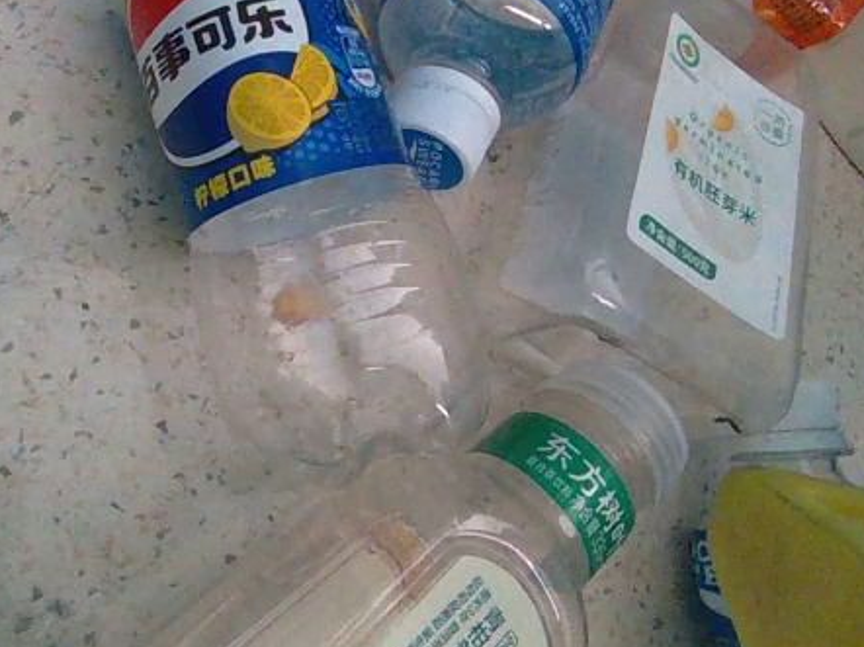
[request] Euclidean distance to the gripper's fingertips: which is larger, that of the green-banded bottle at 481,577 or that of the Pepsi bottle at 259,69? Name the object.
[reply] Pepsi bottle
[request] What should the robot do to move the Pepsi bottle at 259,69 to where the flat white-labelled bottle at 704,176 is? Give the distances along the camera's left/right, up/down and forward/back. I need it in m.
[reply] right 0.125, down 0.019 and forward 0.058
